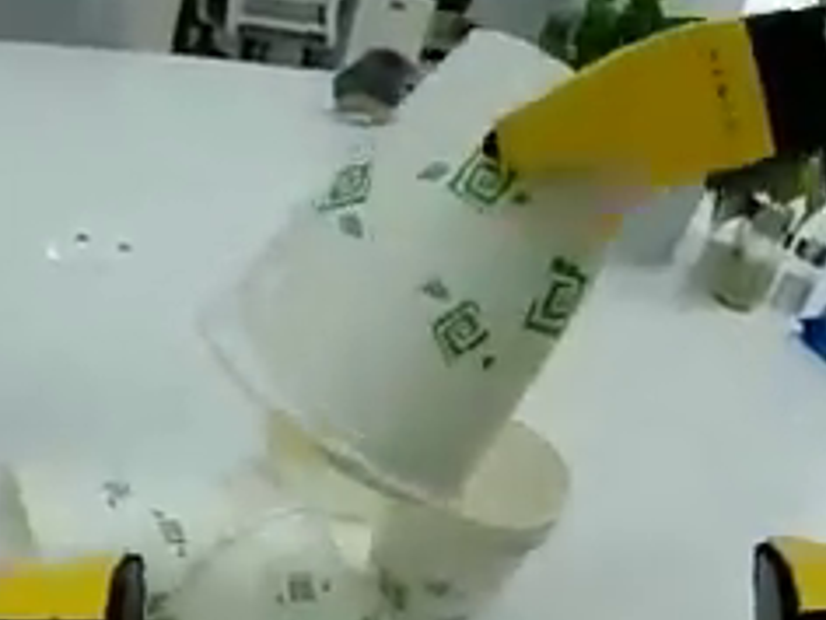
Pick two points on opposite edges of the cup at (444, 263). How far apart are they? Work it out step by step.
Actual size ≈ 5.9 cm
Opposite edges: (341, 169), (545, 356)
Apparent size = sqrt((545 - 341)^2 + (356 - 169)^2) = 277 px
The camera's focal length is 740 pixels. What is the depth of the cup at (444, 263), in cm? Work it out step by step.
Distance from the camera = focal length * actual size / apparent size = 740 * 5.9 / 277 = 15.8 cm
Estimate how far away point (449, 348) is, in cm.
14.4
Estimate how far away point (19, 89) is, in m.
0.76
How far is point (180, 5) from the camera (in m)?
2.75
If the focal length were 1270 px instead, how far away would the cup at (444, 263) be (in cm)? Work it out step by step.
Distance from the camera = focal length * actual size / apparent size = 1270 * 5.9 / 277 = 27.1 cm
